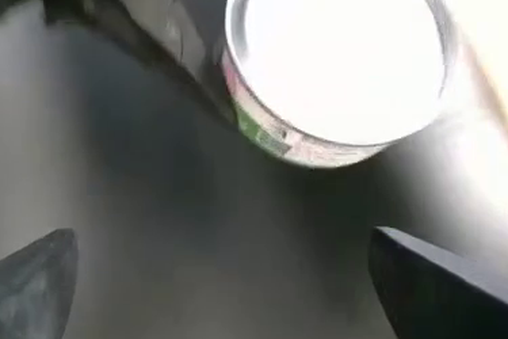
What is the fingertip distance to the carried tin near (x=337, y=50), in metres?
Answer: 0.090 m
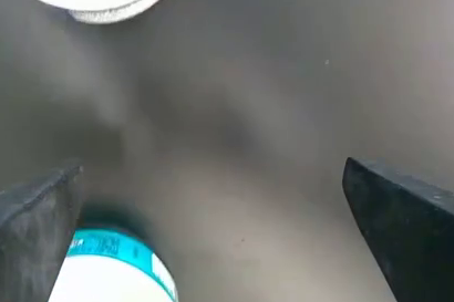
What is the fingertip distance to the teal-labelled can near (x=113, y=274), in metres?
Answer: 0.067 m
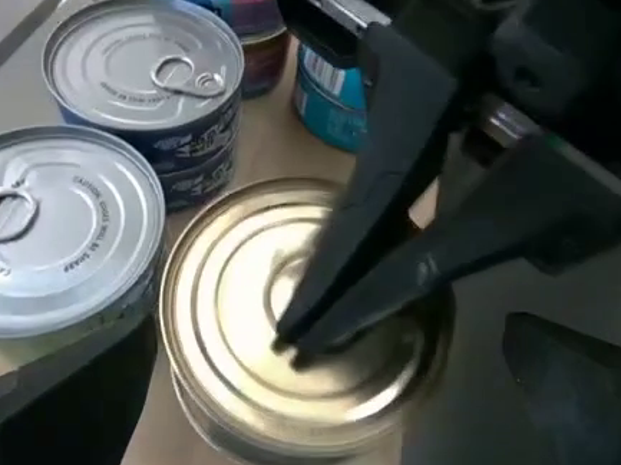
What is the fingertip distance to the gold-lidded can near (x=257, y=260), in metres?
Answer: 0.045 m
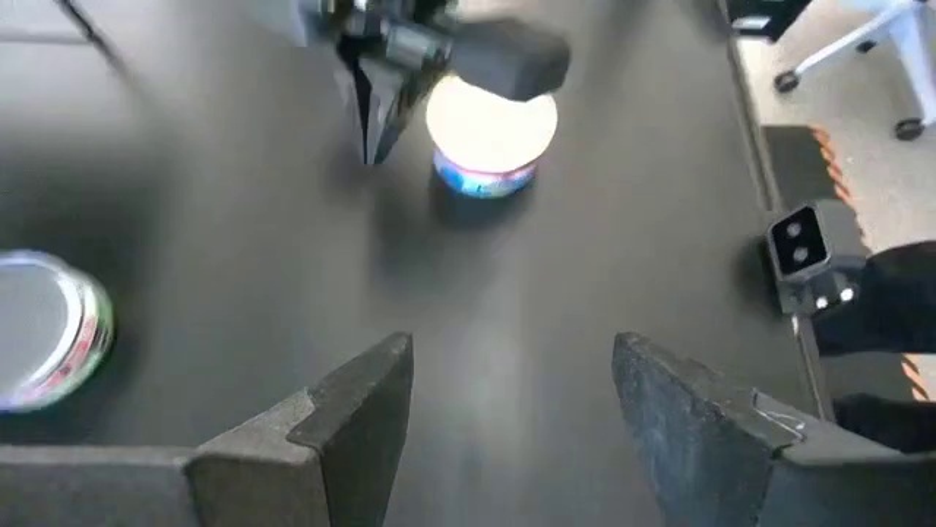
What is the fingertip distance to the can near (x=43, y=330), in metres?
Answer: 0.291 m
